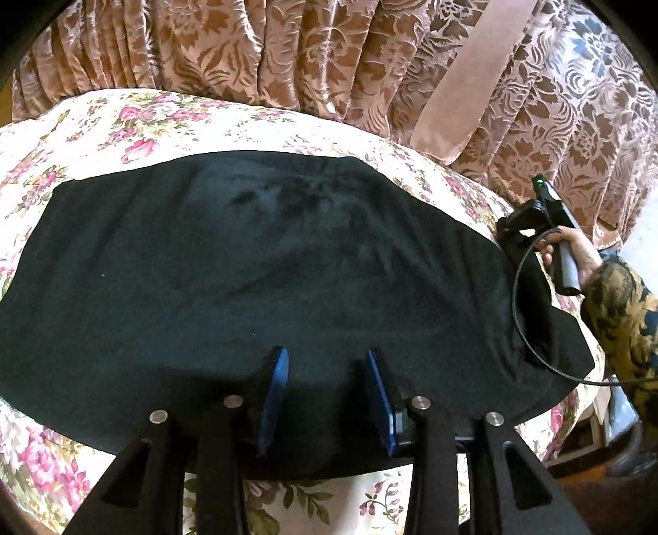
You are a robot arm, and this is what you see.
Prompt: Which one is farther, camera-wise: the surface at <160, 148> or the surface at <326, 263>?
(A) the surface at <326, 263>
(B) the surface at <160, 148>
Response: B

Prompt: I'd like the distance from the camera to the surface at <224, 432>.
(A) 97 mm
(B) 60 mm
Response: B

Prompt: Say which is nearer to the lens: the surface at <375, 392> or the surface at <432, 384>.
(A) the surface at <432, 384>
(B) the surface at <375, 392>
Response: B

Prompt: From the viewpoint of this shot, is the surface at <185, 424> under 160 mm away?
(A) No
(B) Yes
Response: B

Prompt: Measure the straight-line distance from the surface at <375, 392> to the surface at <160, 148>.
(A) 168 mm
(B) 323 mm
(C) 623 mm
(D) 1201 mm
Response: B

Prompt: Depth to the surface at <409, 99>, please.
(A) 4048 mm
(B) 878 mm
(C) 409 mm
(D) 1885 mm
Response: C

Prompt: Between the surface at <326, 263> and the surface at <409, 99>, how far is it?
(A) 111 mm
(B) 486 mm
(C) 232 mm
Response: B

